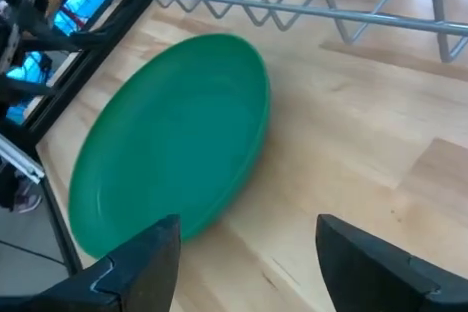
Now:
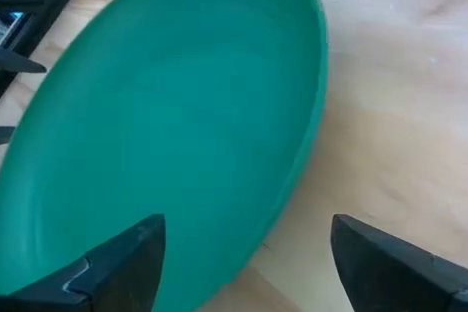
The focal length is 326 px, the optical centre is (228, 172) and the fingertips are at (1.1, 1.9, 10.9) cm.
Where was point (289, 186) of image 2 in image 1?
[241, 174]
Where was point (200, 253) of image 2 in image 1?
[199, 214]
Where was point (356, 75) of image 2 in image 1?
[289, 117]
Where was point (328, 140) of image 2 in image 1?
[270, 152]
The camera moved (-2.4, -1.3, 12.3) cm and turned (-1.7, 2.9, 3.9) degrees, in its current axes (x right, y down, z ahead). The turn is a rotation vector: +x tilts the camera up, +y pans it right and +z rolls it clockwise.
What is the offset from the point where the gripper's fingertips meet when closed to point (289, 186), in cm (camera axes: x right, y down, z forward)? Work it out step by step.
In image 1: (241, 174)
Lens distortion: small
With the camera's turn undone = (241, 174) rotated by (1.7, -2.9, -3.9) degrees = (224, 164)
Shift in x = 224 − 289 = -65 px
Pixels from centre = 224 − 228 = -4 px
Depth = (focal length × move right − pixels from centre × move ahead) / shift = (326 × (-2.4) − (-4) × 12.3) / (-65) = (-782.4 − (-49.2)) / (-65) = -733.2 / (-65) = 11.3 cm
Right of the camera = (x − centre x) × depth / focal length = (289 − 228) × 11.3 / 326 = 2.1 cm
Down from the camera = (y − centre y) × depth / focal length = (186 − 172) × 11.3 / 326 = 0.5 cm
From the fingertips = (right, down, depth) − fingertips = (2.1, 0.5, 11.3) − (1.1, 1.9, 10.9) = (1.0, -1.4, 0.4) cm
If I closed now, would that point be between the fingertips? maybe
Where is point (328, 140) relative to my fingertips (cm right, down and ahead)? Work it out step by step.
In image 1: (270, 152)
Lens distortion: small
With the camera's turn undone = (270, 152) rotated by (1.7, -2.9, -3.9) degrees = (252, 140)
Shift in x = 252 − 328 = -76 px
Pixels from centre = 252 − 228 = 24 px
Depth = (focal length × move right − pixels from centre × move ahead) / shift = (326 × (-2.4) − 24 × 12.3) / (-76) = (-782.4 − 295.2) / (-76) = -1077.6 / (-76) = 14.2 cm
Right of the camera = (x − centre x) × depth / focal length = (328 − 228) × 14.2 / 326 = 4.4 cm
Down from the camera = (y − centre y) × depth / focal length = (140 − 172) × 14.2 / 326 = -1.4 cm
From the fingertips = (right, down, depth) − fingertips = (4.4, -1.4, 14.2) − (1.1, 1.9, 10.9) = (3.3, -3.3, 3.3) cm
If I closed now, would that point be between the fingertips? no
